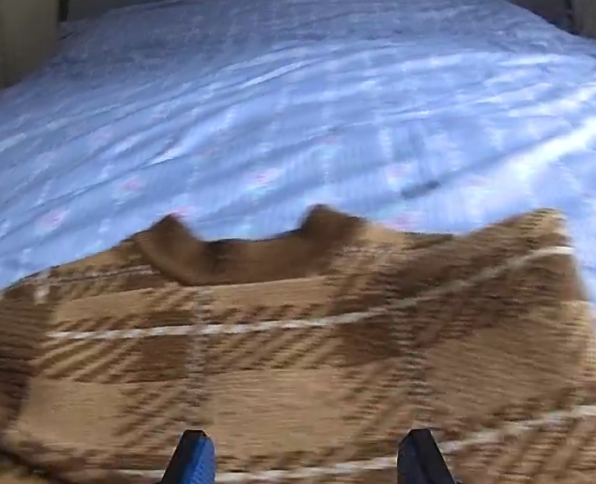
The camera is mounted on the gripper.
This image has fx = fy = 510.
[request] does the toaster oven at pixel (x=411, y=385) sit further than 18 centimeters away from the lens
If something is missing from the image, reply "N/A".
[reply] N/A
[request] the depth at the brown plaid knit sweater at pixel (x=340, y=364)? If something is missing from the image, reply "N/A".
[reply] 22.2 centimeters.
